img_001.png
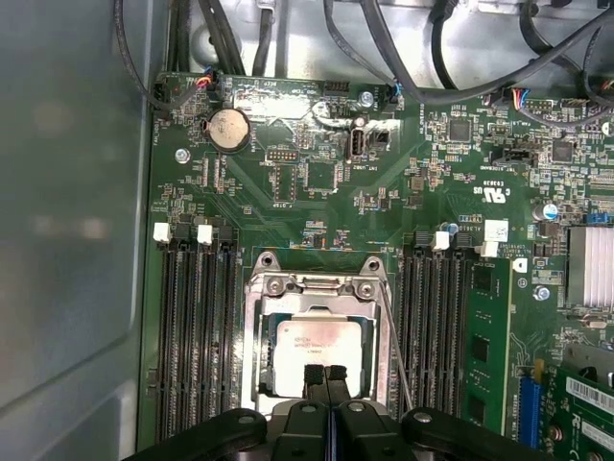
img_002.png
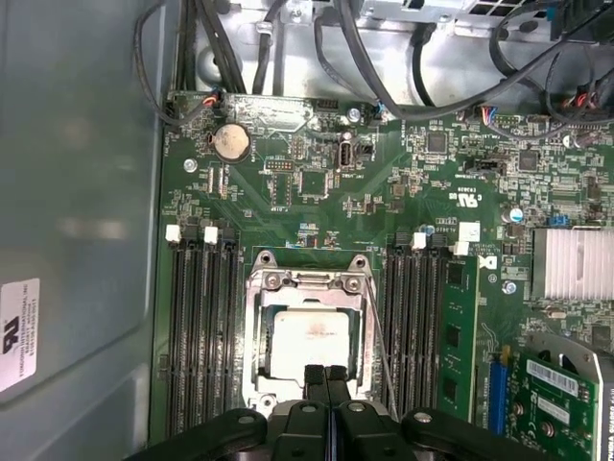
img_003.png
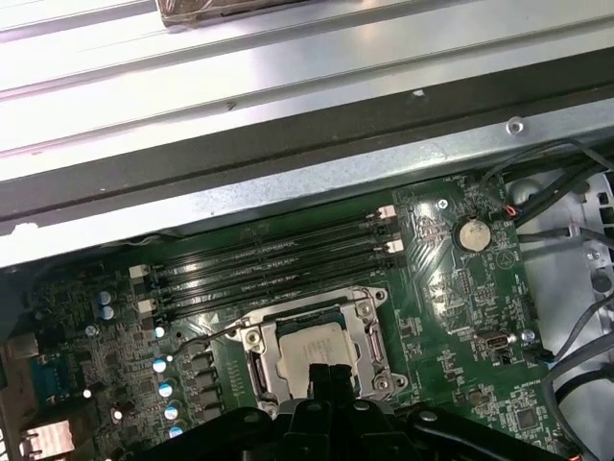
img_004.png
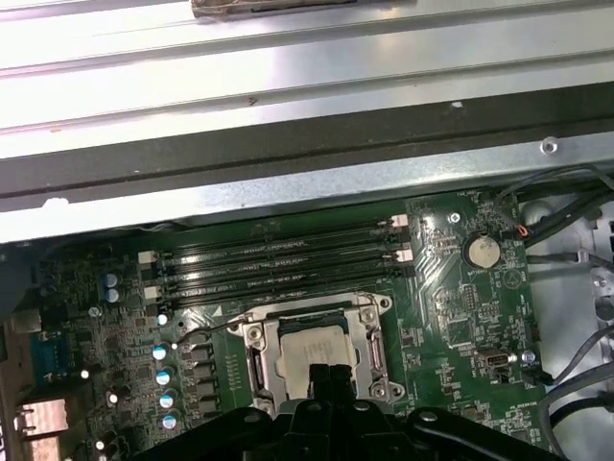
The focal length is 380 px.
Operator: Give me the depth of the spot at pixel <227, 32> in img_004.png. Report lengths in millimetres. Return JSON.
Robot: {"result_mm": 261}
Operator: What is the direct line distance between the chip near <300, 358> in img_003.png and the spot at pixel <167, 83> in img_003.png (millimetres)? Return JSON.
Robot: {"result_mm": 201}
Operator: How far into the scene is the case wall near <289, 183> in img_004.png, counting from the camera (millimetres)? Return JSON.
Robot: {"result_mm": 87}
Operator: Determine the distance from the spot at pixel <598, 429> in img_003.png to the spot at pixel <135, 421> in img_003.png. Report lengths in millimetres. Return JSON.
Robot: {"result_mm": 304}
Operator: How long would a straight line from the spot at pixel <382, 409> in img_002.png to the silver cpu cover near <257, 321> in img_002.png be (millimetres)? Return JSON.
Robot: {"result_mm": 116}
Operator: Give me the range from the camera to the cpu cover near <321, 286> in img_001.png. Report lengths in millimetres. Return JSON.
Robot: {"result_mm": 193}
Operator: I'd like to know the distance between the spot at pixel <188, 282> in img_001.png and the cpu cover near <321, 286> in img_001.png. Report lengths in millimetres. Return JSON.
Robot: {"result_mm": 68}
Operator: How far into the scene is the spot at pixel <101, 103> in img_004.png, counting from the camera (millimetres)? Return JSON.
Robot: {"result_mm": 256}
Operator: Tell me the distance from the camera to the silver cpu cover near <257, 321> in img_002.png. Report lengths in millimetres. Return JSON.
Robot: {"result_mm": 220}
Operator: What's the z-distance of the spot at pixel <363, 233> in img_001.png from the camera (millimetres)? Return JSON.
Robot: {"result_mm": 200}
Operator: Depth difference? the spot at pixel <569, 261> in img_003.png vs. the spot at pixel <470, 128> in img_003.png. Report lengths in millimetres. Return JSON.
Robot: {"result_mm": 169}
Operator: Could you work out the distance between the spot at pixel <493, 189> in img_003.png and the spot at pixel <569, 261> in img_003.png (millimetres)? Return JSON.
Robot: {"result_mm": 78}
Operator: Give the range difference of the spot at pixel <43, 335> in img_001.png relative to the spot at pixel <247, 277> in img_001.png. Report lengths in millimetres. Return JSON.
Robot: {"result_mm": -77}
